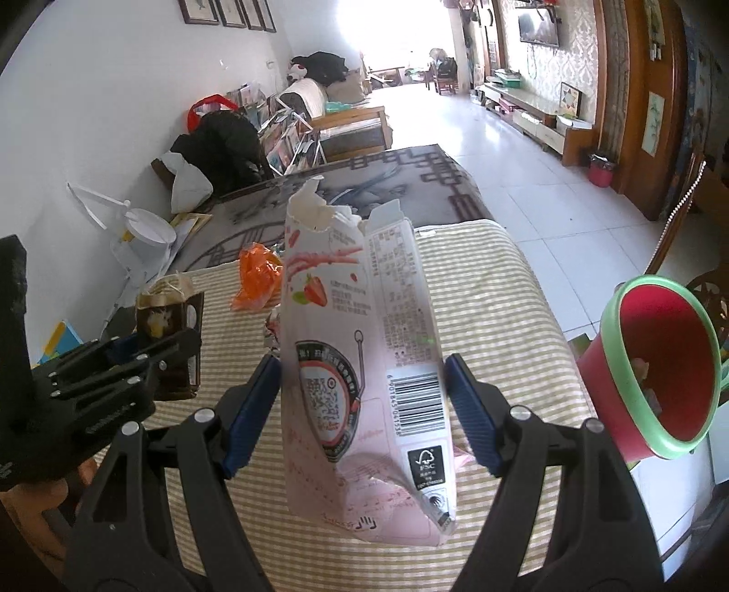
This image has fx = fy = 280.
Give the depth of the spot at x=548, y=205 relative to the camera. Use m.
about 1.52 m
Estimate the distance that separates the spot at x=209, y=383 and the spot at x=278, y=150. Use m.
about 1.27 m
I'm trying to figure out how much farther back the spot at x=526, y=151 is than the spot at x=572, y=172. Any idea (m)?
about 0.33 m
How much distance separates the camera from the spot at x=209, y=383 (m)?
about 0.33 m
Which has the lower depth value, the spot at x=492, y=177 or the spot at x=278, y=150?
the spot at x=278, y=150
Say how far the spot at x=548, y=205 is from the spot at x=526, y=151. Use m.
about 0.92 m
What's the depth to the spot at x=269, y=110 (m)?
about 1.40 m
